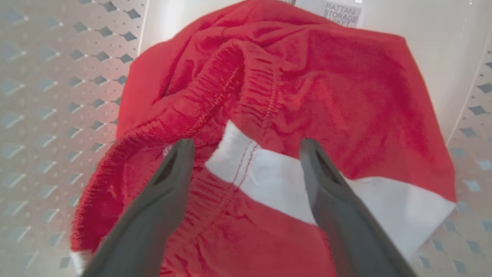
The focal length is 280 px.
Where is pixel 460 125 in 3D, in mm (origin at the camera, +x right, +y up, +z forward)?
(117, 7, 143)

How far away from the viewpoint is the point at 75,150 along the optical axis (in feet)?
0.482

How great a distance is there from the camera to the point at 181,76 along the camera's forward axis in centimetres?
14.2

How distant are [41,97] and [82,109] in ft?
0.081

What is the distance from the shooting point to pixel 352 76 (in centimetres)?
13.1

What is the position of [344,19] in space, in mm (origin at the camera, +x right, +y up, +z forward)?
(61, 74, 166)

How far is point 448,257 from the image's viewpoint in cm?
13.2

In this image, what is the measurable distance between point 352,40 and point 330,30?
0.012m

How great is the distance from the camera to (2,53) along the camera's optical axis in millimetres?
100

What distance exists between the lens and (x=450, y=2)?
0.149 meters

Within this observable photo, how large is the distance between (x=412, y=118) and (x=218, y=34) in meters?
0.104

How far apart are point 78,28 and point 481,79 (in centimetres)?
20.2

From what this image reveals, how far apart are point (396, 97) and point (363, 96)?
0.017 m

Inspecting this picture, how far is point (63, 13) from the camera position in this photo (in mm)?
119

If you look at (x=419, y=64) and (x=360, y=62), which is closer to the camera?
(x=360, y=62)

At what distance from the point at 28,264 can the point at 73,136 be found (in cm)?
6.1

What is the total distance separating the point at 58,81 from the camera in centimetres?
12.8

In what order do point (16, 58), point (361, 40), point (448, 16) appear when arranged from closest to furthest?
point (16, 58), point (361, 40), point (448, 16)

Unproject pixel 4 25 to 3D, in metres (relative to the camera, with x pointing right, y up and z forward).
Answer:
(-0.087, 0.041, 0.098)

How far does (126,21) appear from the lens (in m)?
0.156

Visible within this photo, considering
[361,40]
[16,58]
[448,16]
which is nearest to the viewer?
[16,58]

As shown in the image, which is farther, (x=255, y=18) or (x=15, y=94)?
(x=255, y=18)

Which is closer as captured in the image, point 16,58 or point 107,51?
point 16,58
